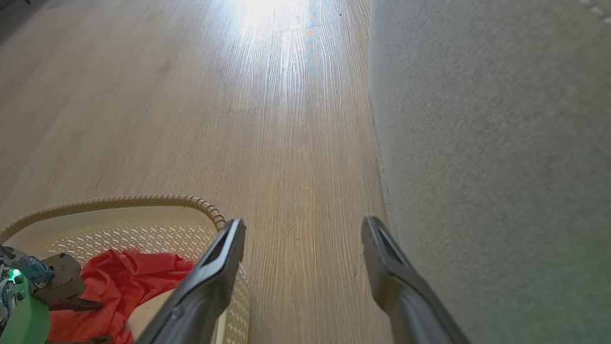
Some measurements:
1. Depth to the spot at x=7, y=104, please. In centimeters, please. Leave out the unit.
81.0
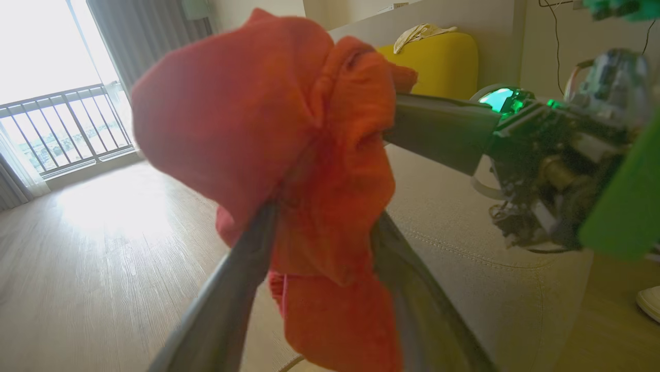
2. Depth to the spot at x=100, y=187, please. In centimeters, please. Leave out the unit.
230.6
